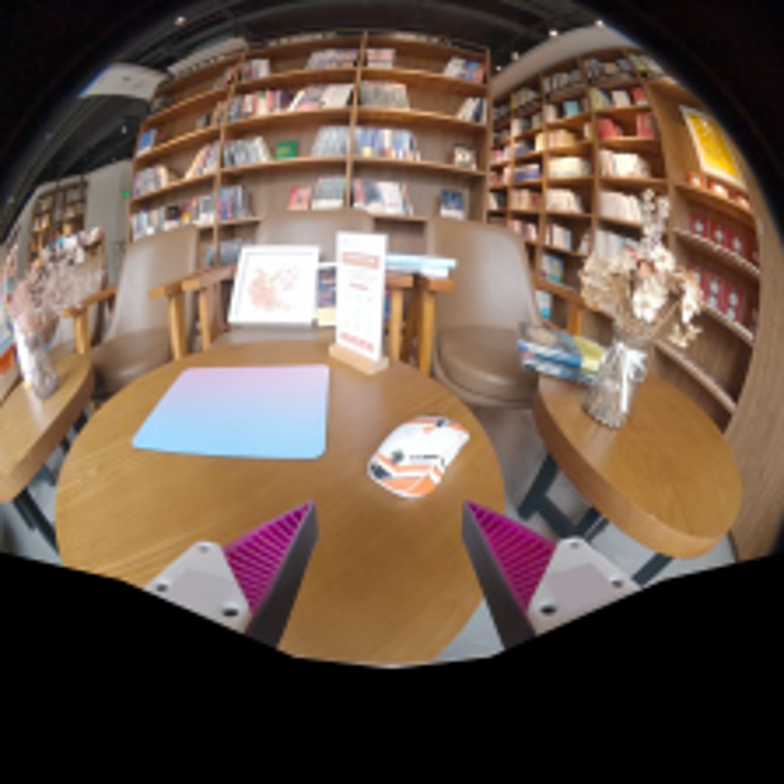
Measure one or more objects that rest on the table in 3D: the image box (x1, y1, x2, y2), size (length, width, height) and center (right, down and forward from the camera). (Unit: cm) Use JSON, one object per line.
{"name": "orange and white mouse", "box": [368, 416, 469, 497], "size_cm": [10.8, 5.5, 4.0], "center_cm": [3.3, 6.3, 30.2]}

